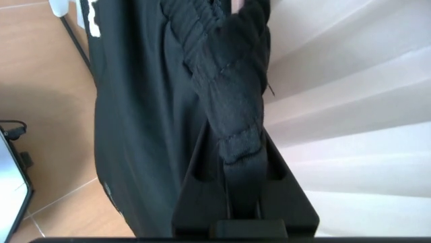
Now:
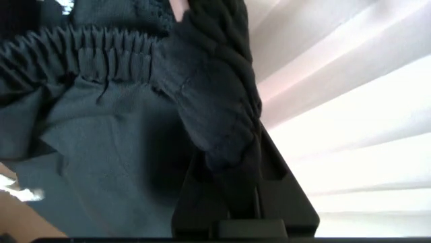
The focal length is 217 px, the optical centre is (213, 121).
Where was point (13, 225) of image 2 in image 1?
[32, 148]
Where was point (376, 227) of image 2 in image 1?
out of view
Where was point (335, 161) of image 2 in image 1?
[351, 196]
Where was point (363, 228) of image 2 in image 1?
out of view
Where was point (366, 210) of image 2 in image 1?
out of view
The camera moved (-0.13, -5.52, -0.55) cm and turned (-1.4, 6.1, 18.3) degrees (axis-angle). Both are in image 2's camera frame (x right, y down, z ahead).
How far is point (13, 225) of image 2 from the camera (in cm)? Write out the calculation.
In image 1: (32, 148)
Lens distortion: small
With the camera's turn undone = (32, 148) rotated by (1.4, -6.1, -18.3) degrees = (10, 210)
Shift in y = 210 - 225 = -15 px
Pixels from centre = 210 - 121 = 89 px
Depth = (focal length * move down - pixels from centre * move ahead) / shift = (217 * (-5.52) - 89 * (-0.55)) / (-15) = (-1197.84 - (-48.95)) / (-15) = -1148.89 / (-15) = 76.6 cm
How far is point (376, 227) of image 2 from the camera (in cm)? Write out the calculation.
In image 1: out of view, so can't triangulate
Depth by eye ~ 83.1 cm
